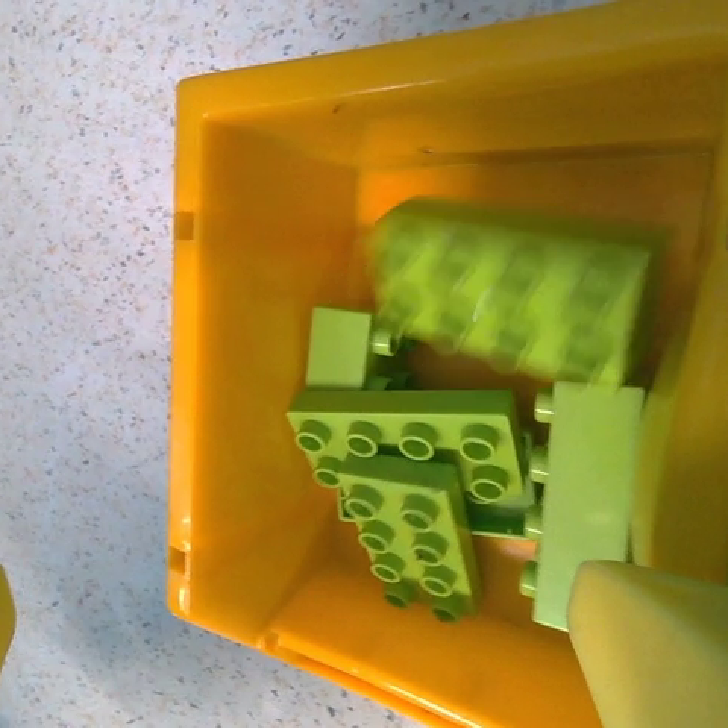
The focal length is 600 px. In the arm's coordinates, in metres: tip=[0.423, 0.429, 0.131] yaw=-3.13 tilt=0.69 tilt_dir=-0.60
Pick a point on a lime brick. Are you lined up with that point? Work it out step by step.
Lime brick: at (404, 504)
Spot straight below the gripper: (451, 479)
Gap right in the picture ≈ -0.012 m
Gap up in the picture ≈ -0.009 m
Picture right, in the arm's axes = (cos(yaw), sin(yaw)) = (cos(-3.13), sin(-3.13)) = (-1.000, -0.012)
Picture up, in the arm's axes = (-sin(yaw), cos(yaw)) = (0.012, -1.000)
Move = gap right × picture right + gap up × picture up = -0.012 × (-1.000, -0.012) + (-0.009) × (0.012, -1.000) = (0.012, 0.009) m
Goal = tip + move = (0.423, 0.429) + (0.012, 0.009) = (0.435, 0.438) m
Distance to move = √(0.012² + 0.009²) = 0.015 m
Lined up (within 0.02 m)? 0.015 < 0.02, so yes
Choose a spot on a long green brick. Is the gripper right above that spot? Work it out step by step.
Long green brick: at (464, 428)
Spot straight below the gripper: (451, 479)
Gap right in the picture ≈ 0.003 m
Gap up in the picture ≈ 0.014 m
Picture right, in the arm's axes = (cos(yaw), sin(yaw)) = (cos(-3.13), sin(-3.13)) = (-1.000, -0.012)
Picture up, in the arm's axes = (-sin(yaw), cos(yaw)) = (0.012, -1.000)
Move = gap right × picture right + gap up × picture up = 0.003 × (-1.000, -0.012) + 0.014 × (0.012, -1.000) = (-0.003, -0.014) m
Goal = tip + move = (0.423, 0.429) + (-0.003, -0.014) = (0.420, 0.415) m
Distance to move = √((-0.003)² + (-0.014)²) = 0.014 m
Lined up (within 0.02 m)? 0.014 < 0.02, so yes
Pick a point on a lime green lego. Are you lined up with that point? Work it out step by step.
Lime green lego: at (539, 296)
Spot straight below the gripper: (451, 479)
Gap right in the picture ≈ 0.023 m
Gap up in the picture ≈ 0.047 m
Picture right, in the arm's axes = (cos(yaw), sin(yaw)) = (cos(-3.13), sin(-3.13)) = (-1.000, -0.012)
Picture up, in the arm's axes = (-sin(yaw), cos(yaw)) = (0.012, -1.000)
Move = gap right × picture right + gap up × picture up = 0.023 × (-1.000, -0.012) + 0.047 × (0.012, -1.000) = (-0.022, -0.047) m
Goal = tip + move = (0.423, 0.429) + (-0.022, -0.047) = (0.401, 0.382) m
Distance to move = √((-0.022)² + (-0.047)²) = 0.052 m
Lined up (within 0.02 m)? 0.052 ≥ 0.02, so no
